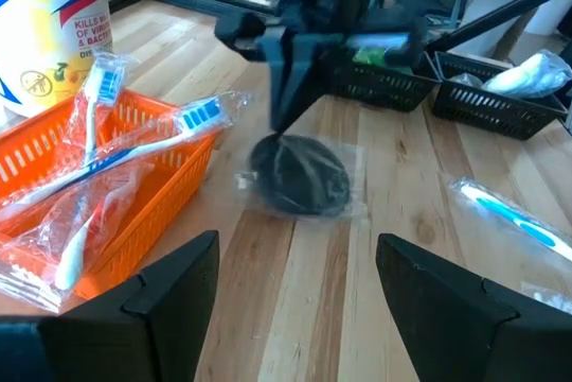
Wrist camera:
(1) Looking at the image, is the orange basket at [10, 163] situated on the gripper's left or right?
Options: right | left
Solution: left
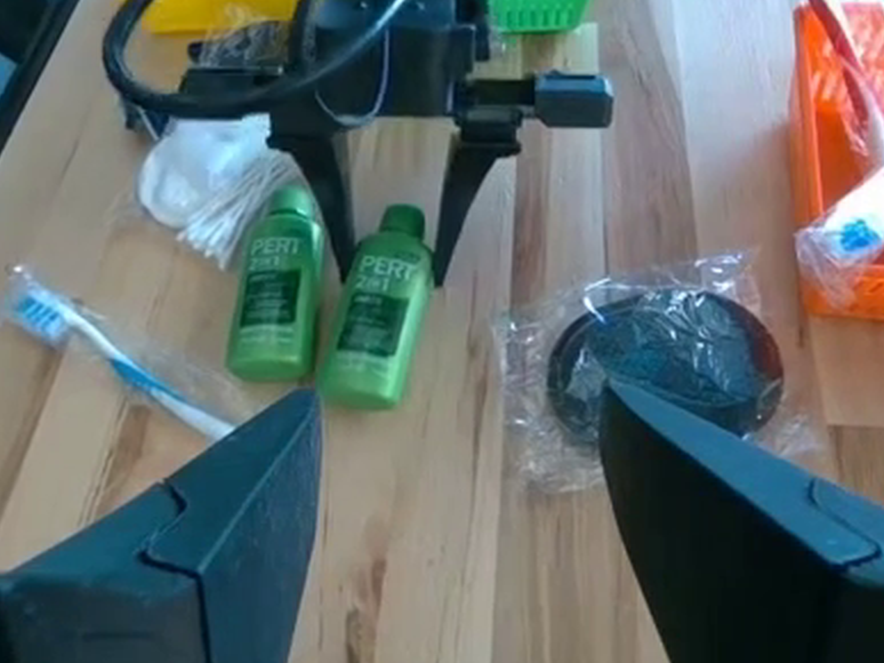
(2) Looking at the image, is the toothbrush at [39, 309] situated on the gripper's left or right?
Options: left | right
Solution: left
